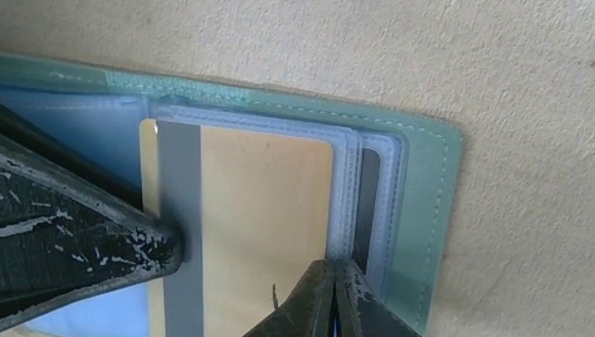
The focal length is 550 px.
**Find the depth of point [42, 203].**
13.8 centimeters

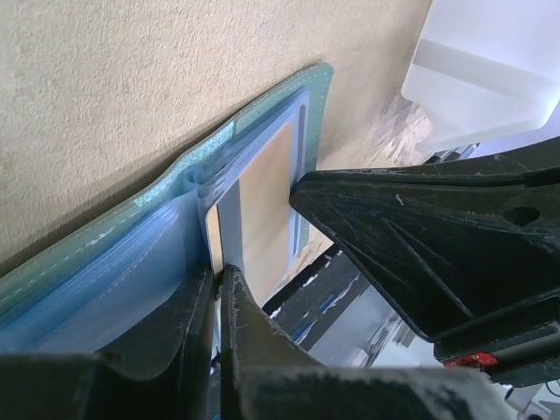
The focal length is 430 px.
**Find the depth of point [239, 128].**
13.9 centimeters

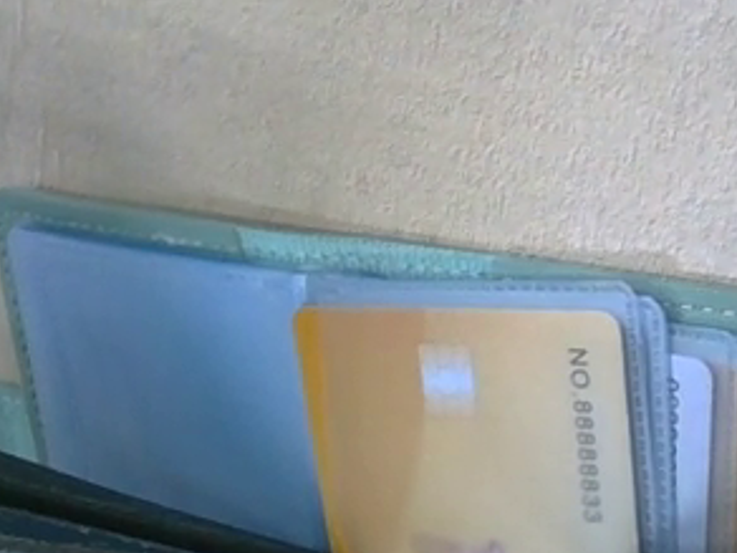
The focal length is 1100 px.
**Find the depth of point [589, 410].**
14.6 centimeters

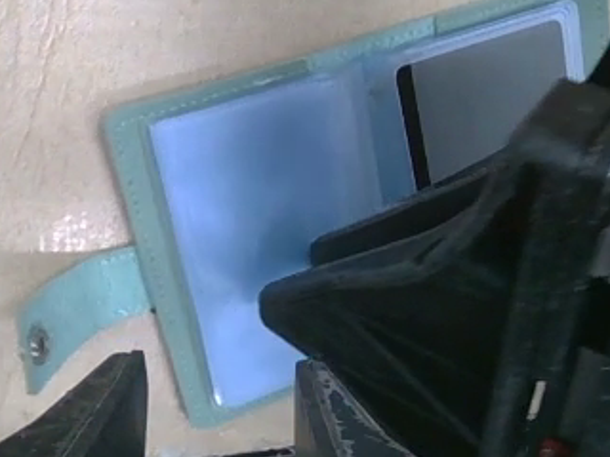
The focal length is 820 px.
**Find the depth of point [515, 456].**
17.2 centimeters

